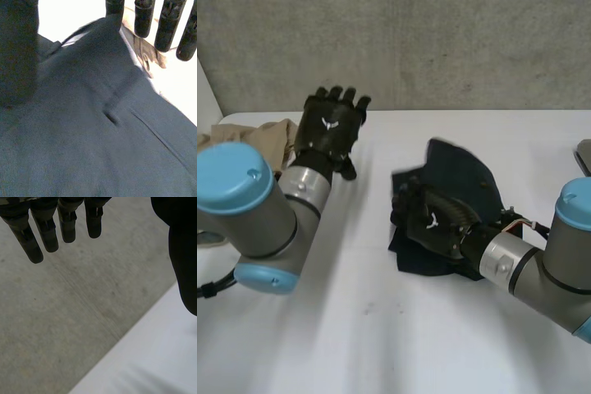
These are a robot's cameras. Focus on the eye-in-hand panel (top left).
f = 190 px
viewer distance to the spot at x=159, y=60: 0.596m
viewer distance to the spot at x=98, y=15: 0.397m
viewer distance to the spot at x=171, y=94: 0.745m
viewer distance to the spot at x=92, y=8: 0.384m
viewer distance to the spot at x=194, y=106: 0.667m
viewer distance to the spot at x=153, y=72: 0.587m
